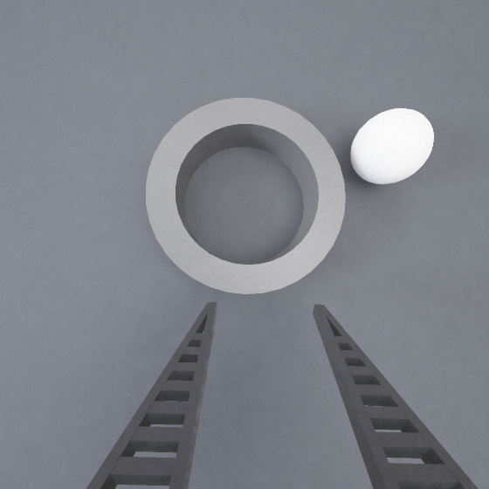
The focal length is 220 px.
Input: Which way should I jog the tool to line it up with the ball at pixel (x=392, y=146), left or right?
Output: right
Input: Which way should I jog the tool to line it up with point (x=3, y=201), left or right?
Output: left
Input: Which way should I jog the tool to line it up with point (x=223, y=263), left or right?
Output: left
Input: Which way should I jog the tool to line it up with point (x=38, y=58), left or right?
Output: left
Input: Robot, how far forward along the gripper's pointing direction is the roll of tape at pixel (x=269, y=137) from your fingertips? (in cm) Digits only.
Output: 6.3
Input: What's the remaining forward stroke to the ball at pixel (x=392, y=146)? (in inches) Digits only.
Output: 1.7
